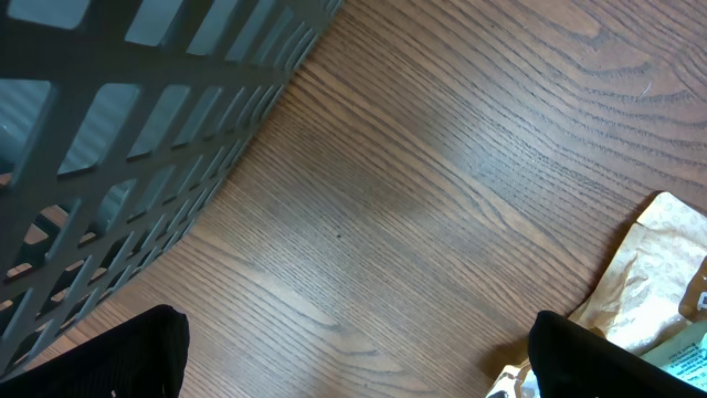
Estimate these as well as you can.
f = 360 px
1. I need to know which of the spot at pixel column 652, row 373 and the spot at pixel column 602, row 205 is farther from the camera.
the spot at pixel column 602, row 205
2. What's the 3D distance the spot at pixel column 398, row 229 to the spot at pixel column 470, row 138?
roughly 3.3 inches
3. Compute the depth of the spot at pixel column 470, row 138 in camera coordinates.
roughly 10.0 inches
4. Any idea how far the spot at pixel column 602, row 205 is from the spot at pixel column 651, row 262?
roughly 2.1 inches
